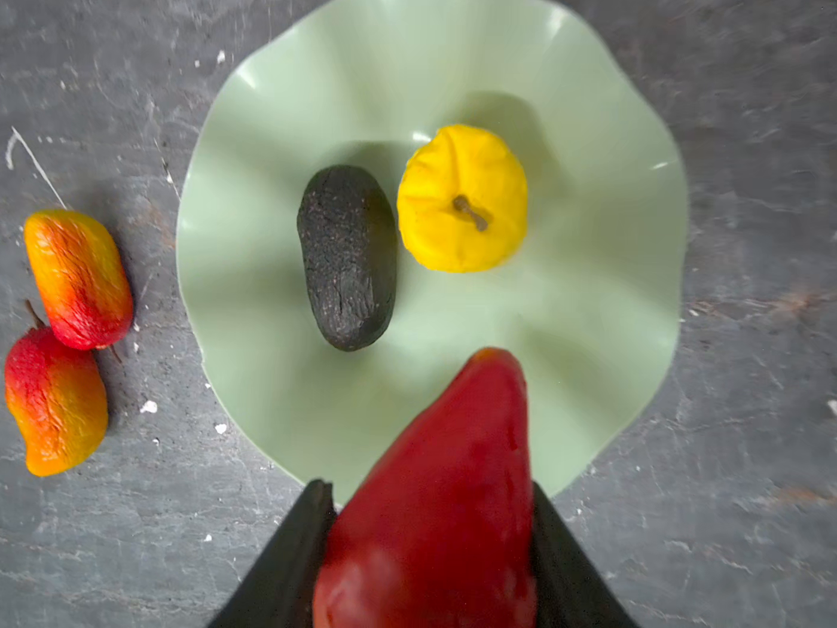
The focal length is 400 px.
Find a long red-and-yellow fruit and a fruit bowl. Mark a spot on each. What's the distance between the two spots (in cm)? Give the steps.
Long red-and-yellow fruit: pixel (73, 255), depth: about 23.2 cm
Fruit bowl: pixel (412, 55), depth: about 18.7 cm
Difference in the image plane: about 21.6 cm
Depth difference = 23.2 - 18.7 = 4.5 cm
Straight-line distance = sqrt(difference in the image plane^2 + depth difference^2) = sqrt(21.6^2 + 4.5^2) = 22.1 cm
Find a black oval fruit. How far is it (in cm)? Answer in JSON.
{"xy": [345, 222], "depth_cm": 19.7}
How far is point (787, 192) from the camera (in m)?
0.213
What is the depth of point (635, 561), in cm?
23.7
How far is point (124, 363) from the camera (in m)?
0.268
